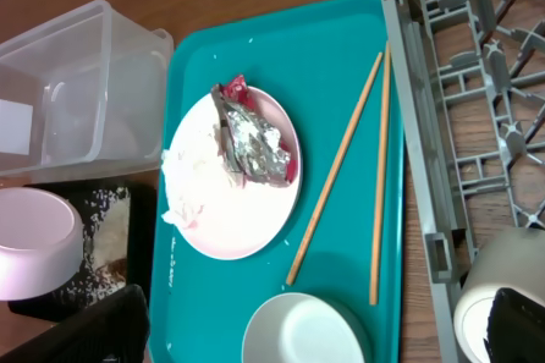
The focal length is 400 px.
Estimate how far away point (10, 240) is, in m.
0.35
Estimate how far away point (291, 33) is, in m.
0.43
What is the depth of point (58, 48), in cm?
54.3
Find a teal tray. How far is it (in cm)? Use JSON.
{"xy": [302, 50], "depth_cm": 41.7}
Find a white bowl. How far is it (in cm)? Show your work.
Location: (302, 348)
Edge pixels: (245, 339), (364, 339)
Size in the image = 364 - 245 = 119 px
Real size ≈ 10.6 cm
Depth = focal length × real size / size in the image = 400 × 10.6 / 119 = 35.6 cm
